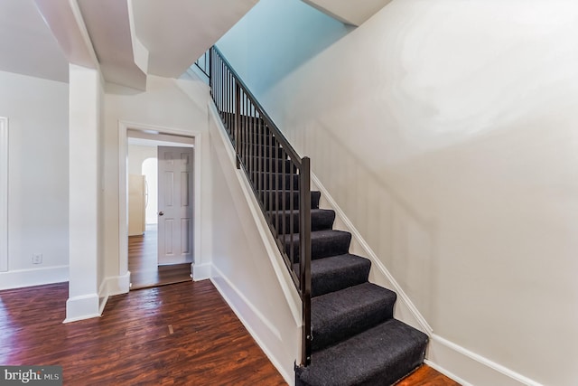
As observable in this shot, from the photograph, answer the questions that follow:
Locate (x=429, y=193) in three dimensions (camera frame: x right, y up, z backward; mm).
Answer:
(1033, 0, -1800)

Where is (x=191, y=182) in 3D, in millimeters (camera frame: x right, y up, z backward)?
(-1695, 187, -4234)

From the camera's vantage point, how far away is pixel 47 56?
8.82ft

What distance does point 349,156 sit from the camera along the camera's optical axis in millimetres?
2424

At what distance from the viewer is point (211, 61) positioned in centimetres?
344

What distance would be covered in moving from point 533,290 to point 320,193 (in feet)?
5.98

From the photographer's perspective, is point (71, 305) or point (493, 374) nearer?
point (493, 374)

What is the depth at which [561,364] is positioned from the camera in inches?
49.9

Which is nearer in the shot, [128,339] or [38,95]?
[128,339]

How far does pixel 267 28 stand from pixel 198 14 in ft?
6.49

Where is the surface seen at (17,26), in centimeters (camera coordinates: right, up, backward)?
(-247, 151, -223)

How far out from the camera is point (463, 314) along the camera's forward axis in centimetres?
162

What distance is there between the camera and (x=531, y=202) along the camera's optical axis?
1354 millimetres

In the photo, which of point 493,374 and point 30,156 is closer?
point 493,374

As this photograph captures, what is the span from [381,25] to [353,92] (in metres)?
0.57

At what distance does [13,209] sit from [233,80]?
3.18 metres

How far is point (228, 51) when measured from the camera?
463 centimetres

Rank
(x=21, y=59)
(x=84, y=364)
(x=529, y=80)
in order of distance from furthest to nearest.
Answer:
(x=21, y=59) → (x=84, y=364) → (x=529, y=80)

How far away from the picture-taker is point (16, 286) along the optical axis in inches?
119

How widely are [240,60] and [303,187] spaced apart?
3.95 metres

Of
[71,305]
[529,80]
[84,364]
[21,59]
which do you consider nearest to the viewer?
[529,80]

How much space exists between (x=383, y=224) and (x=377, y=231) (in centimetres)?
9

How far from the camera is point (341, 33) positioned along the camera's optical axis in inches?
98.4
